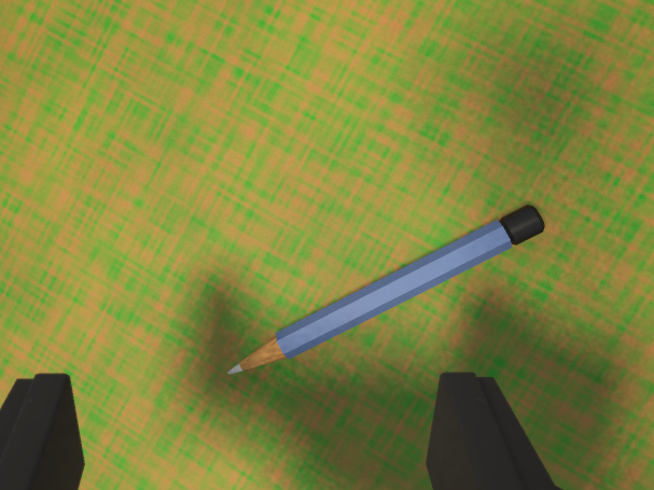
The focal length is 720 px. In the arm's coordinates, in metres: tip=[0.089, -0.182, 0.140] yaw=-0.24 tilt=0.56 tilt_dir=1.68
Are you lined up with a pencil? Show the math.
Pencil: pixel (399, 287)
Spot straight below the gripper: (309, 361)
Error right in the picture ≈ 0.026 m
Error up in the picture ≈ 0.022 m
Picture right, in the arm's axes = (cos(yaw), sin(yaw)) = (cos(-0.24), sin(-0.24)) = (0.971, -0.238)
Picture up, in the arm's axes = (-sin(yaw), cos(yaw)) = (0.238, 0.971)
Move = error right × picture right + error up × picture up = 0.026 × (0.971, -0.238) + 0.022 × (0.238, 0.971) = (0.030, 0.015) m
New position = tip + move = (0.089, -0.182) + (0.030, 0.015) = (0.119, -0.167) m
Length of the move = √(0.030² + 0.015²) = 0.034 m
Lined up (within 0.02 m)? 0.034 ≥ 0.02, so no
